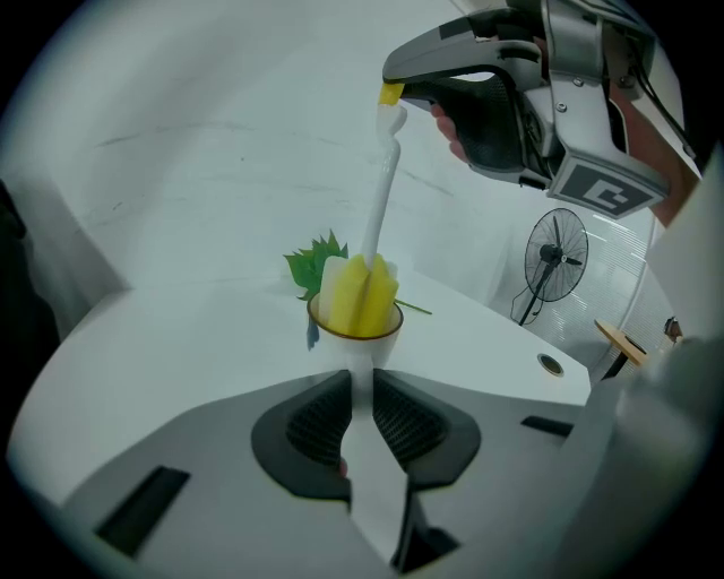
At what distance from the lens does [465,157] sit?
101mm

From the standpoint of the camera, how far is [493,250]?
109.9 centimetres

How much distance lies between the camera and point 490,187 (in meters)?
0.742

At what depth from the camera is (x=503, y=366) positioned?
240 millimetres

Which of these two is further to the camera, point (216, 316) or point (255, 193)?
point (255, 193)

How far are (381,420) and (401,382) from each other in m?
0.034

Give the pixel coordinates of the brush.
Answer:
(360,297)

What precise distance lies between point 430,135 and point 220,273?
0.722m

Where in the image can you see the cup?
[360,340]

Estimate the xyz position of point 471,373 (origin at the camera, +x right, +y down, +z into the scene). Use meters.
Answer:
(0.170, 0.135, 0.227)

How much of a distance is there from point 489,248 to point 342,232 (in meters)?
1.114

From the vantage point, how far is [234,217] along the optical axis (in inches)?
11.27

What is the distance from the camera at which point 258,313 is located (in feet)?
0.895

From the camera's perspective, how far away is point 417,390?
73 millimetres

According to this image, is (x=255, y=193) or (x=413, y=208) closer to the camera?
(x=255, y=193)

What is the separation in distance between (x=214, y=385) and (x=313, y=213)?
37.1cm

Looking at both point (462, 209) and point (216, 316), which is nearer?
point (216, 316)

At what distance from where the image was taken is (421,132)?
0.409 m

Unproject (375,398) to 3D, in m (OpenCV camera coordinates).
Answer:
(0.008, 0.070, 0.097)
